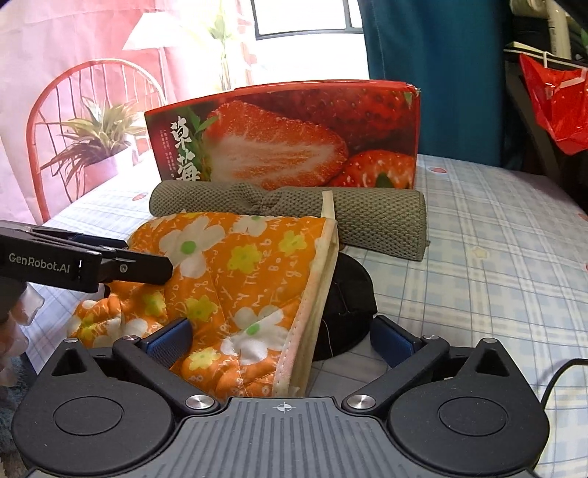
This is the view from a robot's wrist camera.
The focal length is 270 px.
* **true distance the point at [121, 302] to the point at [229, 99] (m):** 0.202
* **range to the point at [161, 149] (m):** 0.300
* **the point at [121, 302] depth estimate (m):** 0.165
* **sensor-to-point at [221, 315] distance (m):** 0.152
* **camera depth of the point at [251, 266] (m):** 0.165
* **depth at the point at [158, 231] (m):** 0.207
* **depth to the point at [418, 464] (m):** 0.036
